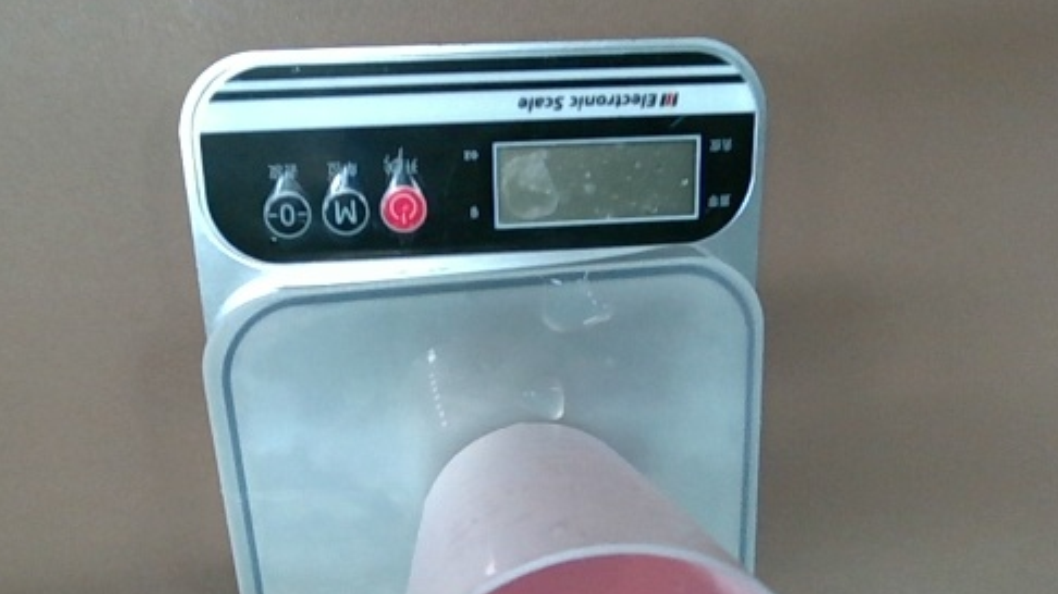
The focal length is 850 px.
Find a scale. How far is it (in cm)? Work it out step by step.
Pixel: (456, 242)
Edges: (206, 396), (761, 341)
Size in pixels = √((761 - 206)² + (396 - 341)²) = 558 px
Actual size ≈ 14.5 cm
Depth = focal length · actual size / size in pixels = 850 · 14.5 / 558 = 22.1 cm
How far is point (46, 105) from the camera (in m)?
0.215
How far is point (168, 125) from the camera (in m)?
0.220
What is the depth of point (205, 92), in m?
0.205
